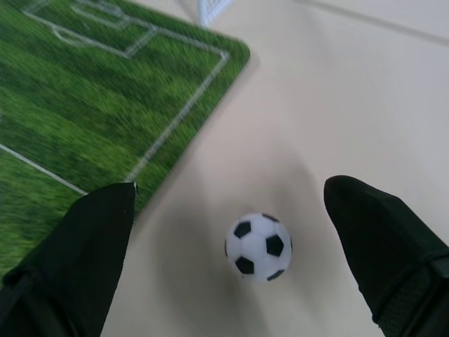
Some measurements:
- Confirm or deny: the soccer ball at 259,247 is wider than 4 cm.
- Nope.
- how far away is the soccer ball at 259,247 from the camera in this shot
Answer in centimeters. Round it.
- 10 cm.
